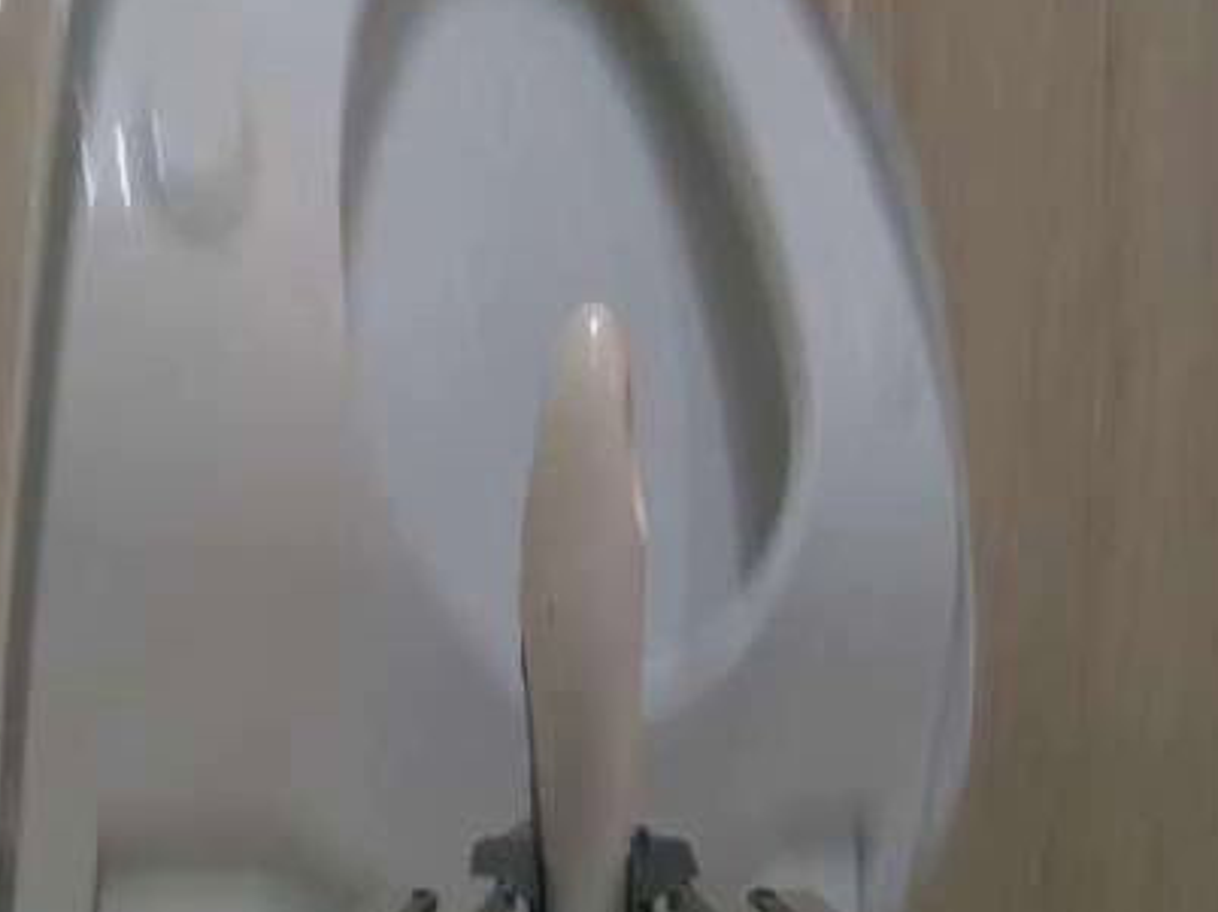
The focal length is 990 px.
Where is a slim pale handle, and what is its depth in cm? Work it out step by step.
Position in the image: (583, 640)
Endpoints: (521, 643), (643, 644)
Size in the image = √((643 − 521)² + (644 − 643)²) = 122 px
Actual size ≈ 2.0 cm
Depth = focal length × actual size ÷ size in the image = 990 × 2.0 ÷ 122 = 16.2 cm
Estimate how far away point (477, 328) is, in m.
0.416
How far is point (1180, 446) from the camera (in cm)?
66.1
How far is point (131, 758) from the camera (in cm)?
27.6
